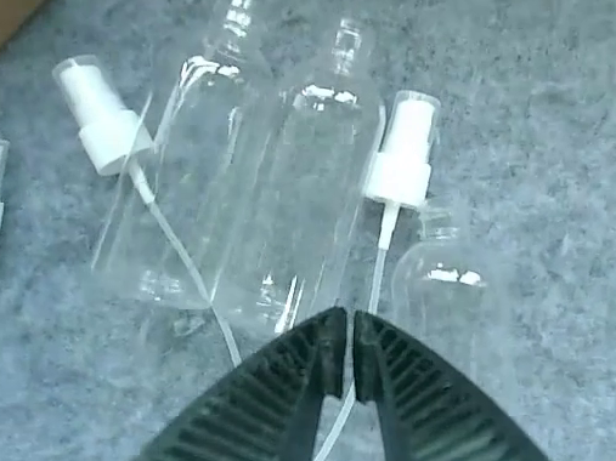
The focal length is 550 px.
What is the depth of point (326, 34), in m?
0.220
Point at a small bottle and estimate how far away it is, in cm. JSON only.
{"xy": [169, 227], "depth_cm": 22.1}
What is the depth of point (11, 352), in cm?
22.2
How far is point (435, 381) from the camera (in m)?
0.104
